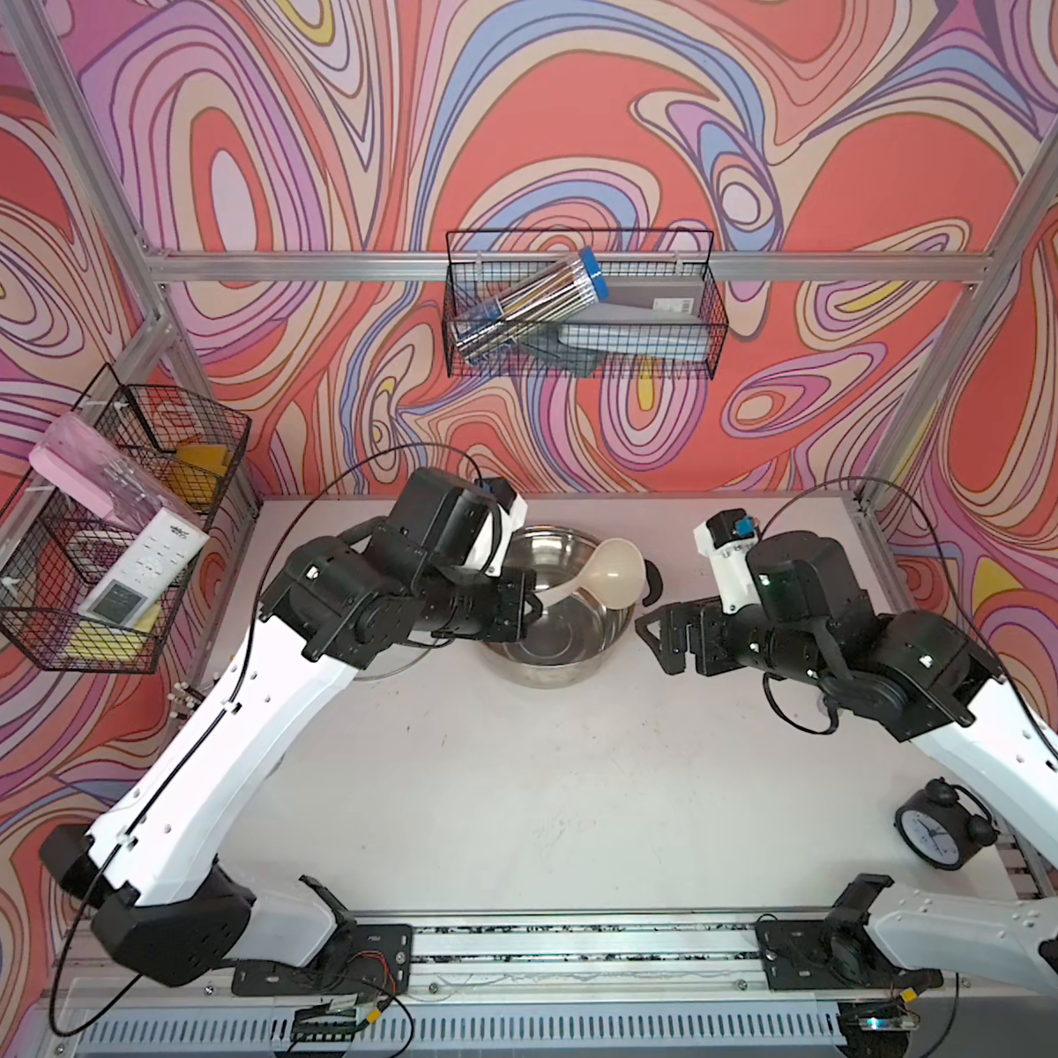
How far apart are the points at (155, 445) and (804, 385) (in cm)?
101.6
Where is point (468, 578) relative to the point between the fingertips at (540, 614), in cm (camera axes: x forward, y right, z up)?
-11.9, -6.1, 4.0
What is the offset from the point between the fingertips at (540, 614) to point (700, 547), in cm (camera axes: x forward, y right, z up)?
-3.7, 15.3, 6.7
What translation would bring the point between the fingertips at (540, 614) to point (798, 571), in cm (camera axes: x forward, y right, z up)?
-17.9, 18.8, 4.7
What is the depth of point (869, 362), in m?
1.060
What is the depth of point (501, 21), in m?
0.726
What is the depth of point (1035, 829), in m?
0.422
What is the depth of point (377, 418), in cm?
113.4
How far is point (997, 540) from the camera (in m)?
0.925
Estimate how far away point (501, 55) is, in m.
0.754
